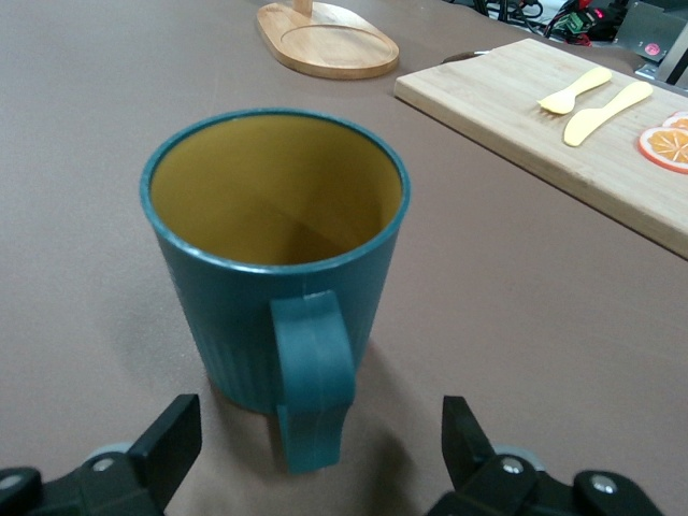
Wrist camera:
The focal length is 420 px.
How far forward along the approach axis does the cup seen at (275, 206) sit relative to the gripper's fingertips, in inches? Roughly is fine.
1 in in the pointing direction.

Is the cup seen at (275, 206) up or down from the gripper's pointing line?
The gripper should go up.

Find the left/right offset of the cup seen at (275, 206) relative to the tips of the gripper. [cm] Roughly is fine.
Probably 2 cm to the left.

